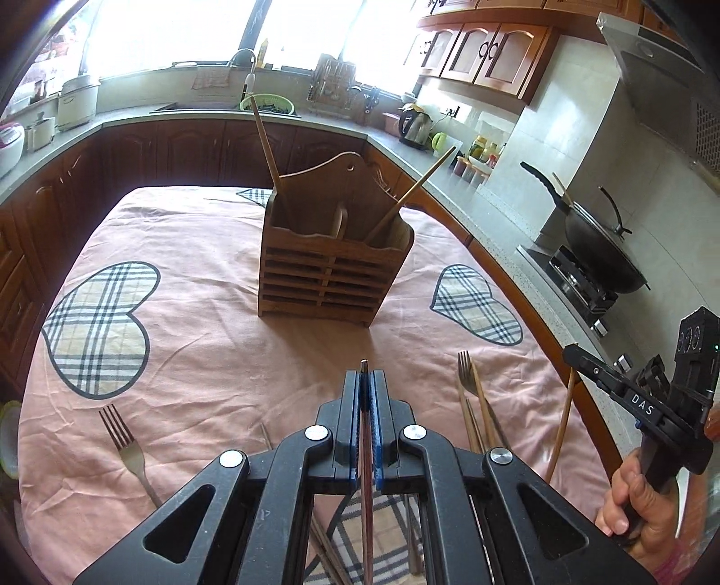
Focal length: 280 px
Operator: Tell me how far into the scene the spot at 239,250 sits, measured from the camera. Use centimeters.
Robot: About 36.8 cm.
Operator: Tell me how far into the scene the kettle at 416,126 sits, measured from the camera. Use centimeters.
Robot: About 128.7 cm.
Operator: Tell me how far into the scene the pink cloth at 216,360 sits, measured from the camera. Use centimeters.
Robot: About 24.5 cm.
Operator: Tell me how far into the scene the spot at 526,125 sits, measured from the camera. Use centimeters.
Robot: About 74.5 cm.
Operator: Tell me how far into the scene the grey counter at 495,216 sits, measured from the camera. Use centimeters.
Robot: About 81.4 cm.
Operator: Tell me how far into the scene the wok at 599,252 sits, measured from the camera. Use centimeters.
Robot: About 48.6 cm.
